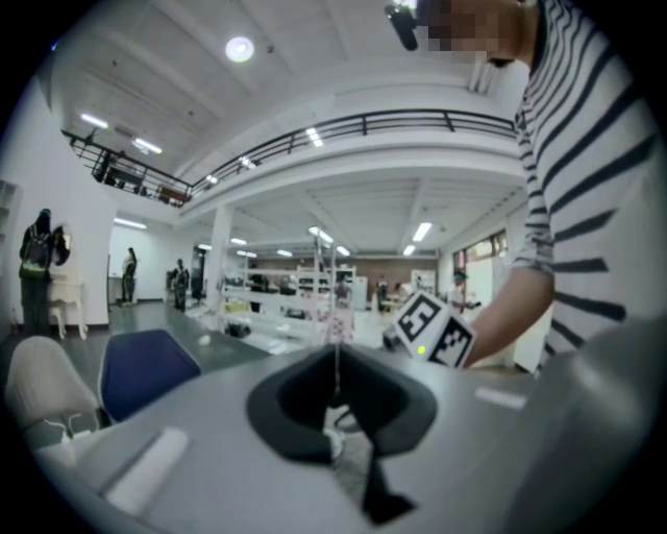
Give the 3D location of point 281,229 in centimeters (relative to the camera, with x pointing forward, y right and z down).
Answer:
(460.1, -159.9, -113.6)

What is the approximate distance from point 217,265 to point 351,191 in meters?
2.699

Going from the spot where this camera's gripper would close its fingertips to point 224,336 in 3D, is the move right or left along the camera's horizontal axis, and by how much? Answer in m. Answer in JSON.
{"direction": "left", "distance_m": 1.898}

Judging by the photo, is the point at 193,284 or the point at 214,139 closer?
the point at 214,139

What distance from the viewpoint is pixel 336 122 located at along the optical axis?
200.4cm

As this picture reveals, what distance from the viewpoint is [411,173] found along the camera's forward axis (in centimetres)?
156.3

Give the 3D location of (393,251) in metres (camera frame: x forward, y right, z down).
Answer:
(6.416, 2.510, -0.646)

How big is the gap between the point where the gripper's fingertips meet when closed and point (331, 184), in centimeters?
215.3

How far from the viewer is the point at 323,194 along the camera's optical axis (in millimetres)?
2700

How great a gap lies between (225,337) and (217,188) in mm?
2756

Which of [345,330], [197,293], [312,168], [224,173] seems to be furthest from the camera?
[197,293]

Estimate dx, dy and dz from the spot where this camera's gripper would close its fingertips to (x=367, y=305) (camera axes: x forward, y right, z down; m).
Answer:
(6.586, 1.441, 1.615)

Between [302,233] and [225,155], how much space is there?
13.035ft

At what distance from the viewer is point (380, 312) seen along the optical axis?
6.229 metres

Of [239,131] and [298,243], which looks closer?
[298,243]

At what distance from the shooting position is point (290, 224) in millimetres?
4226

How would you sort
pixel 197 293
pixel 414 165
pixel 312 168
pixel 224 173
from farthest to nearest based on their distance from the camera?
1. pixel 197 293
2. pixel 224 173
3. pixel 312 168
4. pixel 414 165

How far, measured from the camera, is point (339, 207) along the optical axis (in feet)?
10.337

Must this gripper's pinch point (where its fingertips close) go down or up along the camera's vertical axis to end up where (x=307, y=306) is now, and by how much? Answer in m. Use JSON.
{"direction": "down", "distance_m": 0.449}

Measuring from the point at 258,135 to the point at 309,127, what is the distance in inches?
103.44

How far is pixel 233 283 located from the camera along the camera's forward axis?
6.382 metres

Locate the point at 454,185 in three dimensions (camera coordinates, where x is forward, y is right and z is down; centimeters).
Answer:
(198.7, 193.3, -131.6)

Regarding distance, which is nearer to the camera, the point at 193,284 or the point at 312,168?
the point at 312,168

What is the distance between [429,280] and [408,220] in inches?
145.65

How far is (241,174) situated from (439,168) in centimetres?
289.8

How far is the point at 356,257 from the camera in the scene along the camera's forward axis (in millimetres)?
6731

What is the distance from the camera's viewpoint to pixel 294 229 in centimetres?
461.2
